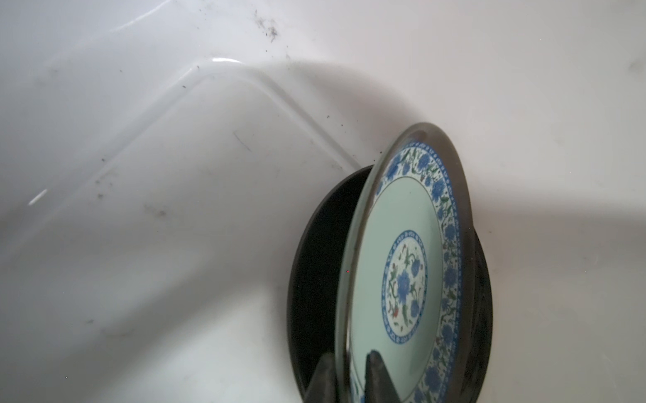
how far behind the point at (116, 257), depth-wise, is the point at (488, 346)?
Answer:
2.3 inches
Could you check if the point at (593, 66) is closer to the camera than 2 inches?
Answer:
No
what's the real distance the point at (116, 257) to the point at (285, 374)
Answer:
3.3 inches
Check whether the distance from the camera to the point at (140, 395) exceeds 2 inches.
Answer:
Yes
